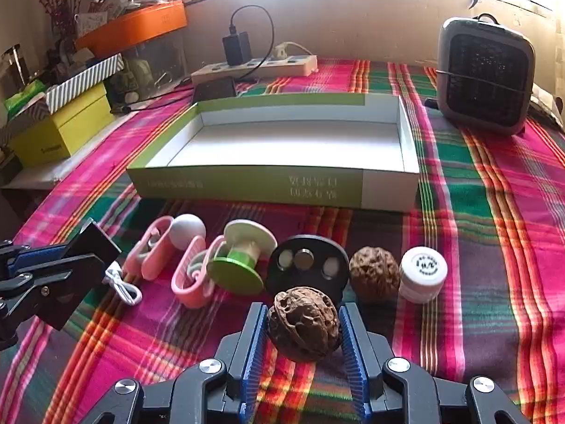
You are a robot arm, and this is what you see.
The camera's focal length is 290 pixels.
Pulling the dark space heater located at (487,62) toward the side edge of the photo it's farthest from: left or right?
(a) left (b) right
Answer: (a) left
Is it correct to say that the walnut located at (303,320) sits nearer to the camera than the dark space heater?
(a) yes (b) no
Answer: (a) yes
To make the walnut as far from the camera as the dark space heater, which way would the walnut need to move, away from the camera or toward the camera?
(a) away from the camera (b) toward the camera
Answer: (a) away from the camera
